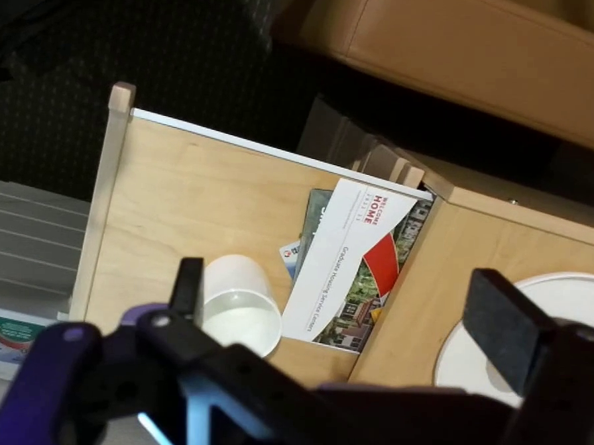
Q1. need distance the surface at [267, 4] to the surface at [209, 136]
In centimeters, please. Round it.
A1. Roughly 69 centimeters.

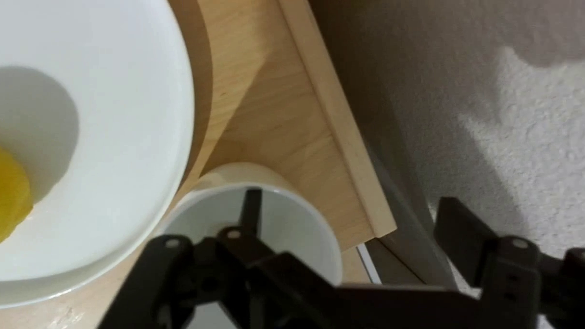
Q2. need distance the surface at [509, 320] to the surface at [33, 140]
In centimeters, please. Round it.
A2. Roughly 26 centimeters.

